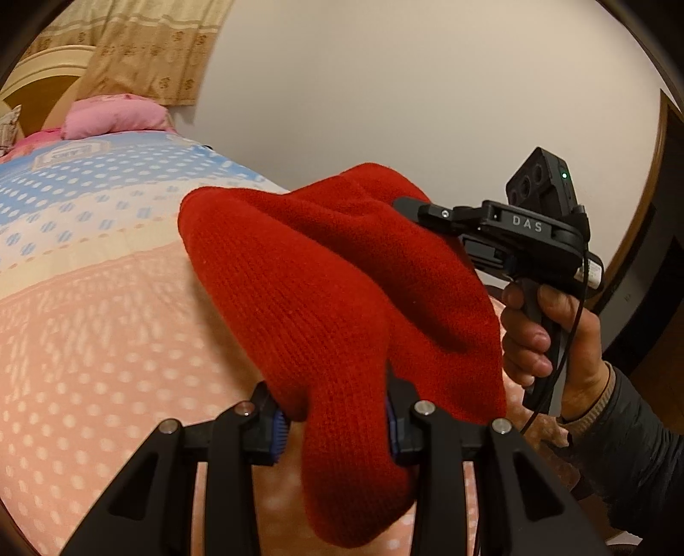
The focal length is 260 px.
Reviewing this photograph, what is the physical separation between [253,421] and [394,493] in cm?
5.2

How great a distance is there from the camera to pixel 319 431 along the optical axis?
0.07 m

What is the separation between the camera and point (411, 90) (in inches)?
36.54

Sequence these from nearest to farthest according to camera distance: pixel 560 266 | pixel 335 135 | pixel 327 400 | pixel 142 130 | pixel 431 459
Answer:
pixel 431 459, pixel 327 400, pixel 560 266, pixel 142 130, pixel 335 135

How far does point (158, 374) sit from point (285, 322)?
0.463 ft

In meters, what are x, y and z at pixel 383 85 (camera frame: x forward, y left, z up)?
(0.987, -0.244, 1.037)

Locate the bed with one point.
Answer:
(86,325)

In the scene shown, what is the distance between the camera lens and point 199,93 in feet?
3.93

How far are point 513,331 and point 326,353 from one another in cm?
16.8

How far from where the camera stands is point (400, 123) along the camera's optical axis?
103.2 centimetres

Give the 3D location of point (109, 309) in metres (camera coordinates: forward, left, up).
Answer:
(0.179, 0.211, -0.014)

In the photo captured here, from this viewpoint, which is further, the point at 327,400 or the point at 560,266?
the point at 560,266

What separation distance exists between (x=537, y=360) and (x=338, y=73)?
1575 mm

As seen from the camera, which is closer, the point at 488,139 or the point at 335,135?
the point at 488,139

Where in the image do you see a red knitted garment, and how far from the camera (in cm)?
(325, 300), 9.6 cm

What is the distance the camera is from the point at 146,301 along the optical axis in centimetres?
20.7

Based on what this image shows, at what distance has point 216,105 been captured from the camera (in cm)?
136.2

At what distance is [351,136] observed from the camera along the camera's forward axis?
47.34 inches

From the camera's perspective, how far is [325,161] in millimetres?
1344
